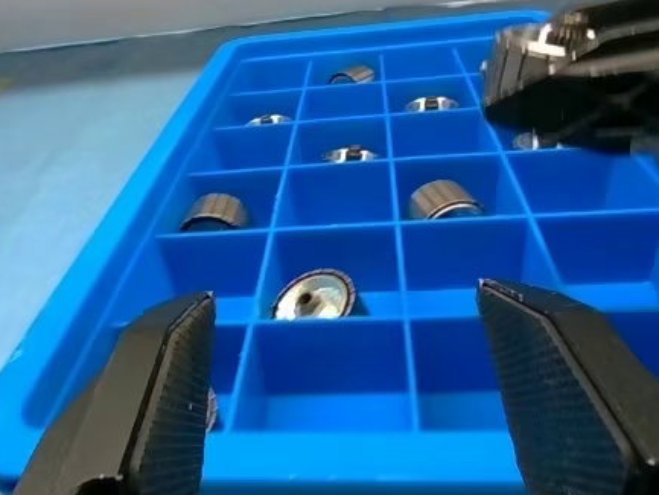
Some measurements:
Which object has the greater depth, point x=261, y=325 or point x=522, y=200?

point x=522, y=200

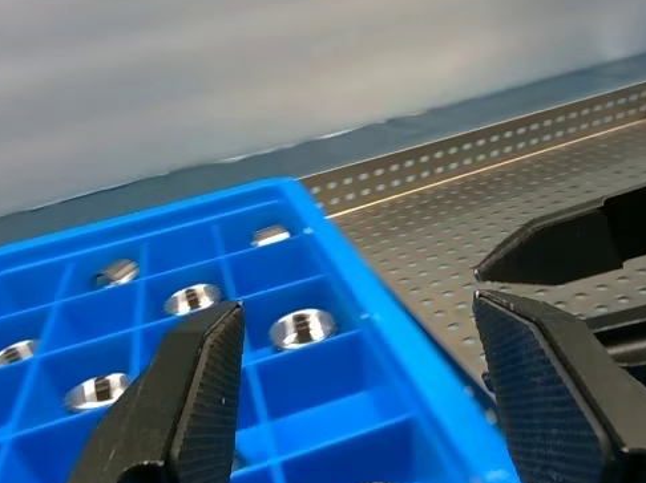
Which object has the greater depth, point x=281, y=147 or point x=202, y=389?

point x=281, y=147

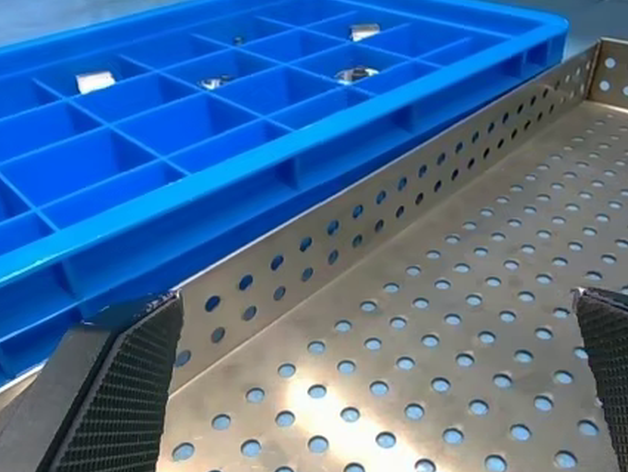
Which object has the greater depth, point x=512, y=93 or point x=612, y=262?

point x=512, y=93

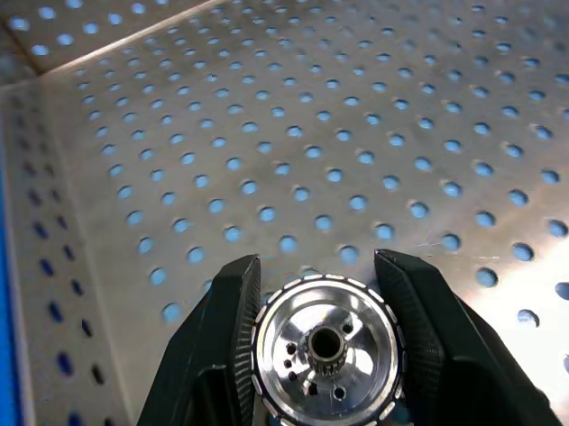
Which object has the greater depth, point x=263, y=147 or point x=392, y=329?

point x=263, y=147

